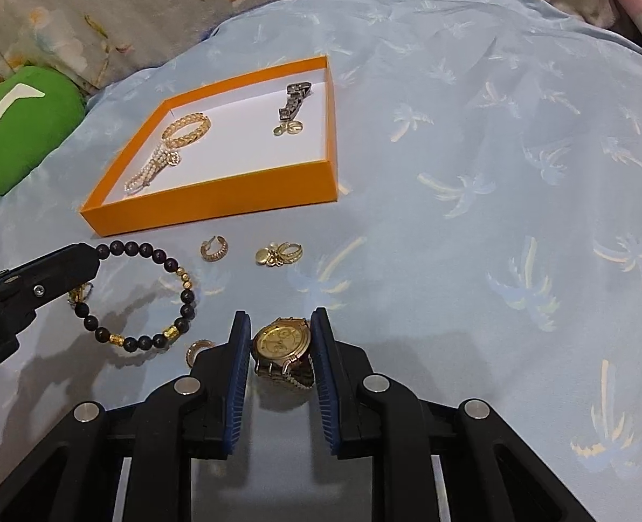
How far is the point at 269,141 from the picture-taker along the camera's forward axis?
0.904 ft

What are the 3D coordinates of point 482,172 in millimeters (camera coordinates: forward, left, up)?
(198, -109, 56)

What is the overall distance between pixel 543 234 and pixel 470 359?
0.087 m

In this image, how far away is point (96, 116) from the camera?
43.6 centimetres

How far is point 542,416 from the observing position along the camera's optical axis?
106 mm

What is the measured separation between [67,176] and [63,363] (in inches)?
13.04

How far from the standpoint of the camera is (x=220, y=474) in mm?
119

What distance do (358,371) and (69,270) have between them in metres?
0.132

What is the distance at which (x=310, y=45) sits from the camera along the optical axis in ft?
1.261

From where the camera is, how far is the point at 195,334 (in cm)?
16.8

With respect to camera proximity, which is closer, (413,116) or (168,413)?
(168,413)

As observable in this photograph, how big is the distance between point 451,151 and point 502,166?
0.039 metres

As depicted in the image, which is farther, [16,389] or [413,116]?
[413,116]

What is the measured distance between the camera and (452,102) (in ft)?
0.844

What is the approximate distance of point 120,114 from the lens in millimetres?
420

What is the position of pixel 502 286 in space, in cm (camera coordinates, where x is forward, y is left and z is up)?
(14.9, -9.0, -1.3)

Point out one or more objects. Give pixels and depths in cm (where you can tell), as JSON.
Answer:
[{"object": "dark bead bracelet", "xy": [149, 298]}, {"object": "gold watch", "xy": [282, 345], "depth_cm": 11.8}]

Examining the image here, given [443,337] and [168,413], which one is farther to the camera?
[443,337]
